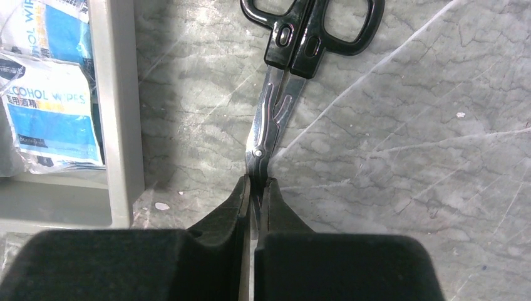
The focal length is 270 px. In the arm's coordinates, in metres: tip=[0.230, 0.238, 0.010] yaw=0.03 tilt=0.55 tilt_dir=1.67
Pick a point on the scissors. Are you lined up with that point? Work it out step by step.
Scissors: at (301, 41)
Going straight down, the gripper lands at: (260, 179)
Error right in the picture ≈ 0.020 m
Error up in the picture ≈ 0.072 m
Picture right, in the arm's axes = (cos(yaw), sin(yaw)) = (cos(0.03), sin(0.03)) = (1.000, 0.030)
Picture up, in the arm's axes = (-sin(yaw), cos(yaw)) = (-0.030, 1.000)
Move = error right * picture right + error up * picture up = 0.020 * (1.000, 0.030) + 0.072 * (-0.030, 1.000) = (0.018, 0.073) m
Goal = tip + move = (0.230, 0.238) + (0.018, 0.073) = (0.248, 0.311) m
Length of the move = sqrt(0.018^2 + 0.073^2) = 0.075 m
Lined up (within 0.02 m)? 0.075 >= 0.02, so no
